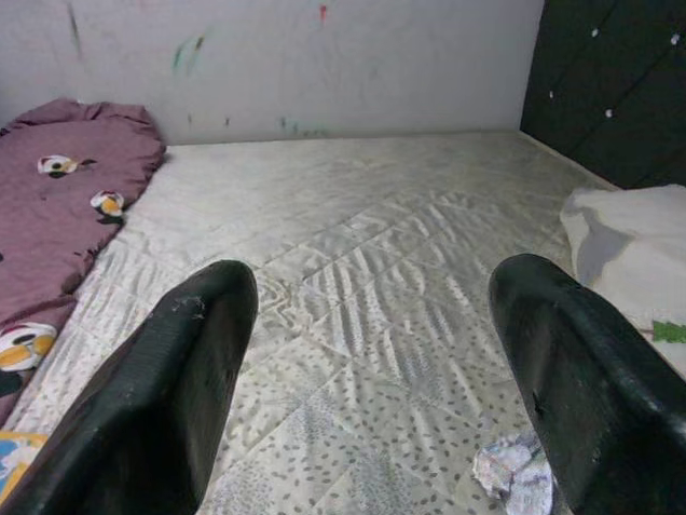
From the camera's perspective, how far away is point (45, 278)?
747 millimetres

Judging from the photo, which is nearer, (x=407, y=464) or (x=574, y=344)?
(x=574, y=344)

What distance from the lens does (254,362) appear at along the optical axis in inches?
24.13

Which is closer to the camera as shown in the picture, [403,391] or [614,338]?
[614,338]

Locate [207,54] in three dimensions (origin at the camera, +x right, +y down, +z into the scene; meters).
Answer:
(-0.406, -0.608, 1.313)

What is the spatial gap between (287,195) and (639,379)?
1045 millimetres

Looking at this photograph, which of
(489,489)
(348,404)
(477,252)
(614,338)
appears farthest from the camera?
(477,252)

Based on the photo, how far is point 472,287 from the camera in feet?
2.491

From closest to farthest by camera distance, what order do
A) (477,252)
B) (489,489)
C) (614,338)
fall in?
(614,338) → (489,489) → (477,252)

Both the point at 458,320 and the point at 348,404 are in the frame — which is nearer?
the point at 348,404

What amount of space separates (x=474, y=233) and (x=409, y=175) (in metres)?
0.329

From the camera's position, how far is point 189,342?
2.63 inches

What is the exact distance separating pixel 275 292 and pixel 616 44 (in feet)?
3.403

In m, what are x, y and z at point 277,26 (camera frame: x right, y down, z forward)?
(-0.194, -0.685, 1.299)

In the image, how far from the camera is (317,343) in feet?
2.112

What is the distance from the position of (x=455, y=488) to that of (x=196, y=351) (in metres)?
0.471

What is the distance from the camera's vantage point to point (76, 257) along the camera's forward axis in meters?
0.814

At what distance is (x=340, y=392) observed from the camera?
1.858 ft

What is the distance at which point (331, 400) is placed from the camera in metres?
0.556

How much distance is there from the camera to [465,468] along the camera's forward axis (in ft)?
1.560

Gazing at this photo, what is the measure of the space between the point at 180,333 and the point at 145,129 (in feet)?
4.613

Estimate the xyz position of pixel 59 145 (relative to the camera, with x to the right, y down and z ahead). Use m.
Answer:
(-0.766, -0.304, 1.186)

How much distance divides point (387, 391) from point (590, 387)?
1.729 feet
